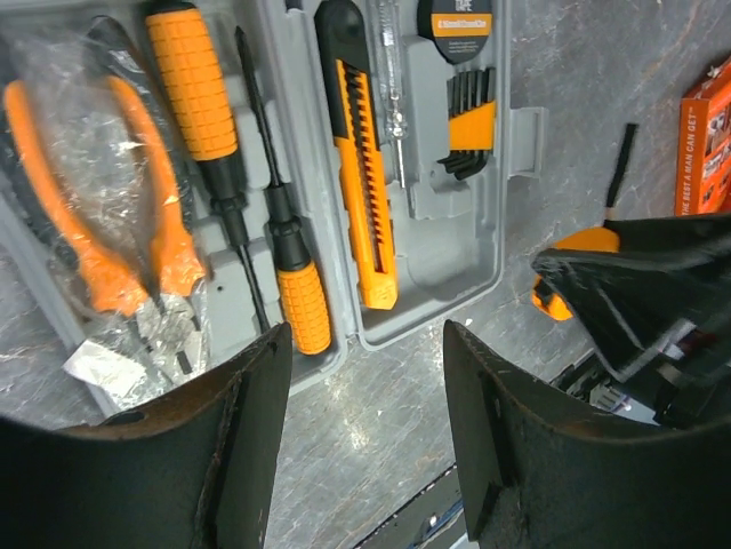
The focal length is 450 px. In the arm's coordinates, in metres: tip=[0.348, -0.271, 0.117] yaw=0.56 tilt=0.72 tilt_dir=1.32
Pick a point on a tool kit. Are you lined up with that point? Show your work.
Tool kit: at (226, 168)
Where the gripper would land if lowered vertically: (270, 259)
Gap right in the image ≈ -0.018 m
Gap up in the image ≈ 0.045 m
Image right, in the arm's axes = (cos(yaw), sin(yaw)) = (cos(0.56), sin(0.56)) = (0.847, 0.531)
Image up, in the arm's axes = (-sin(yaw), cos(yaw)) = (-0.531, 0.847)
Move = gap right × image right + gap up × image up = -0.018 × (0.847, 0.531) + 0.045 × (-0.531, 0.847) = (-0.039, 0.029) m
Goal = tip + move = (0.348, -0.271) + (-0.039, 0.029) = (0.309, -0.242) m
Distance to move = √((-0.039)² + 0.029²) = 0.049 m
Lined up (within 0.02 m)? 0.049 ≥ 0.02, so no
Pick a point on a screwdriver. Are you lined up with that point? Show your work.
Screwdriver: at (303, 296)
Where the gripper would land if lowered vertically: (270, 259)
Gap right in the image ≈ 0.013 m
Gap up in the image ≈ -0.021 m
Image right, in the arm's axes = (cos(yaw), sin(yaw)) = (cos(0.56), sin(0.56)) = (0.847, 0.531)
Image up, in the arm's axes = (-sin(yaw), cos(yaw)) = (-0.531, 0.847)
Move = gap right × image right + gap up × image up = 0.013 × (0.847, 0.531) + (-0.021) × (-0.531, 0.847) = (0.022, -0.011) m
Goal = tip + move = (0.348, -0.271) + (0.022, -0.011) = (0.370, -0.282) m
Distance to move = √(0.022² + (-0.011)²) = 0.025 m
Lined up (within 0.02 m)? 0.025 ≥ 0.02, so no
